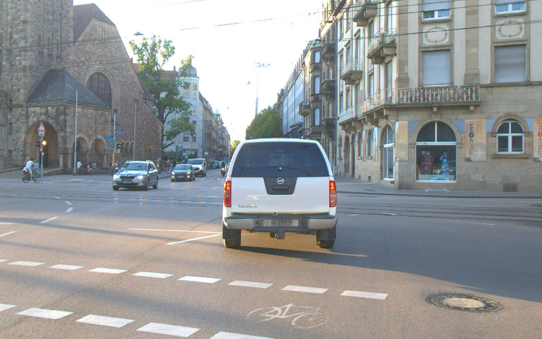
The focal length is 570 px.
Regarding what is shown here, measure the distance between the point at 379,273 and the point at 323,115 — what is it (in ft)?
194

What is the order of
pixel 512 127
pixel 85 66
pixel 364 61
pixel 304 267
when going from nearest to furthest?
1. pixel 304 267
2. pixel 512 127
3. pixel 364 61
4. pixel 85 66

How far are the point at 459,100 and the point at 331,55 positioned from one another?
2641 cm

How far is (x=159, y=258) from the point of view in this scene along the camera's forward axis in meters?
8.99

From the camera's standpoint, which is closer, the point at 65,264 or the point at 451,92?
the point at 65,264

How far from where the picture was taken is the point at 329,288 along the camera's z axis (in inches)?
269

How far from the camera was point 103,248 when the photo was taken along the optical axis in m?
9.83

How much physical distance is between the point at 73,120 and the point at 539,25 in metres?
43.3

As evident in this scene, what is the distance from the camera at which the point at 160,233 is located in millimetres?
11695

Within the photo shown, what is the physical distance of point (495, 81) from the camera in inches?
1243

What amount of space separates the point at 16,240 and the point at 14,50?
54.0 metres

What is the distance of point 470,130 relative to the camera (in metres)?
31.9

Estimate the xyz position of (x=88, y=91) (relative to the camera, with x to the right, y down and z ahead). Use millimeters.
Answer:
(-19741, -8053, 61448)

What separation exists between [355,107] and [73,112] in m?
29.6

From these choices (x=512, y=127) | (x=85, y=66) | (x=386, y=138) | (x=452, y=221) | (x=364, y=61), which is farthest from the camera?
(x=85, y=66)

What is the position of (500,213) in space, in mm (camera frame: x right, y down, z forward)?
(6748, 1230, 16900)

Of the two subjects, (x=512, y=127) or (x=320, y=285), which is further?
(x=512, y=127)

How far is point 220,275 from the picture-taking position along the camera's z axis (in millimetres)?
7542

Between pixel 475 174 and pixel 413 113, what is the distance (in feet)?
15.5

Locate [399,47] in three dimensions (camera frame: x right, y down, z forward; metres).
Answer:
(7.50, -6.79, 33.32)

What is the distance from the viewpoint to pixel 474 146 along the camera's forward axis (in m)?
31.8

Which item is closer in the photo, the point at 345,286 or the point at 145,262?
the point at 345,286

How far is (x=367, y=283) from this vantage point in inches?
280
